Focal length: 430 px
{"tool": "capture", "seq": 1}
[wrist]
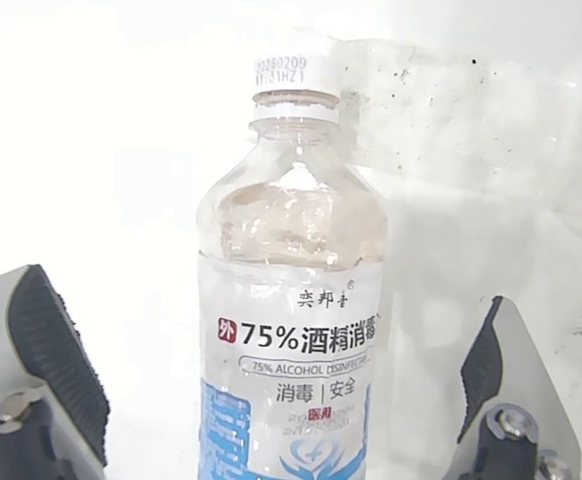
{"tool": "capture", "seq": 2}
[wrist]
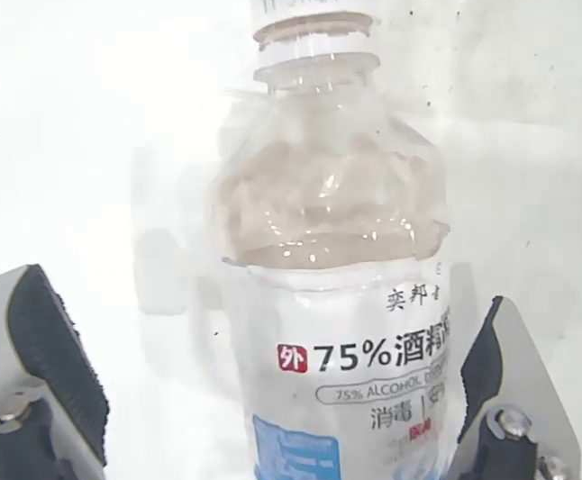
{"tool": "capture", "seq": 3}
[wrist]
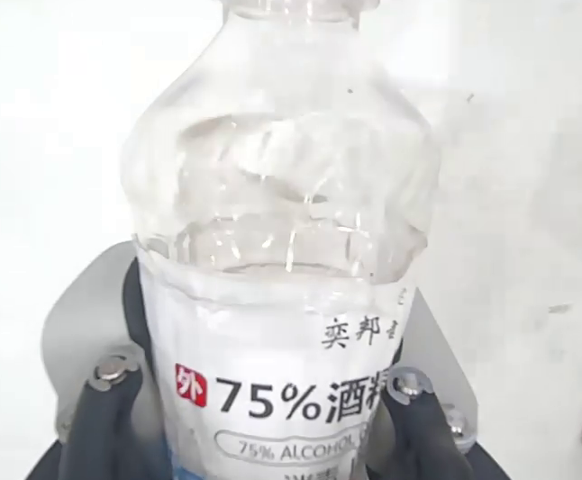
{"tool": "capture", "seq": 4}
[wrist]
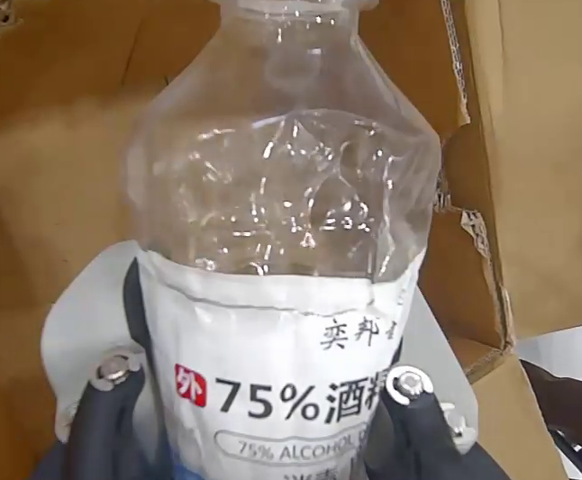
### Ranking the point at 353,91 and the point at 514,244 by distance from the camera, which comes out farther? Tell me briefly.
I'd go with the point at 514,244.

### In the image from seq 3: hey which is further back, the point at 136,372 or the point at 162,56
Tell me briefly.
The more distant is the point at 162,56.

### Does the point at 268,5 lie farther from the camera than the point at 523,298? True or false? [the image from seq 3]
false

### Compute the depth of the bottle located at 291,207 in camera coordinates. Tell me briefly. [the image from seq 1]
The depth is 13.3cm.

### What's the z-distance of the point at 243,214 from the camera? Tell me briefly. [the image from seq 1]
I'd estimate 13.5cm.

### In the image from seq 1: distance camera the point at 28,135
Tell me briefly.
Maybe 20.7cm.

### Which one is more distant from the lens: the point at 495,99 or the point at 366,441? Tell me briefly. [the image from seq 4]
I'd go with the point at 495,99.

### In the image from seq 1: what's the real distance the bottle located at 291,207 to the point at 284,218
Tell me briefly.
It comes to 0.4cm.

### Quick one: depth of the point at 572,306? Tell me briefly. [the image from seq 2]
Estimated at 16.4cm.

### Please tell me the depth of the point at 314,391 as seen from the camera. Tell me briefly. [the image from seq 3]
It's about 7.8cm away.

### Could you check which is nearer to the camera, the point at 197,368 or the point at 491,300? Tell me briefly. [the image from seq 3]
The point at 197,368.

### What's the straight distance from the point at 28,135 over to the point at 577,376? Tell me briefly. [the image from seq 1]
The distance is about 26.9cm.

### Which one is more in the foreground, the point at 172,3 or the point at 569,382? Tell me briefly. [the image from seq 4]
Looks like the point at 172,3.

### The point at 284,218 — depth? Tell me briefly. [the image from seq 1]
Estimated at 13.2cm.

